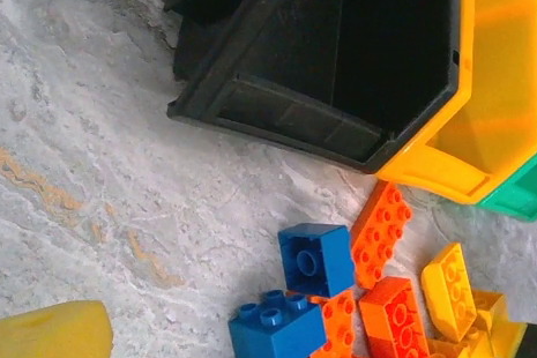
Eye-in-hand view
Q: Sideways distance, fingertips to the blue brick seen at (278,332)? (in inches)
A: 0.9 in to the left
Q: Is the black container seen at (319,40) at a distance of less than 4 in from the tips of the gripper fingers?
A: no
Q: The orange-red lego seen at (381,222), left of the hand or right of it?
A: right
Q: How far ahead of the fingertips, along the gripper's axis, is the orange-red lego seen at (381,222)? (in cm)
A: 16.9 cm
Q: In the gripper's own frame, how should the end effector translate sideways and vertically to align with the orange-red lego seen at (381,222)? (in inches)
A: 1.2 in to the right, 3.4 in down
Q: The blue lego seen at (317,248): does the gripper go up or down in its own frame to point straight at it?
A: down
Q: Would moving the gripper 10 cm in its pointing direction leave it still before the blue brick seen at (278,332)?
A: no
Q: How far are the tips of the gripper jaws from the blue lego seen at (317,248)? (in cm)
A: 13.1 cm
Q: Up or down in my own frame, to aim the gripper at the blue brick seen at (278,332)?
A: down
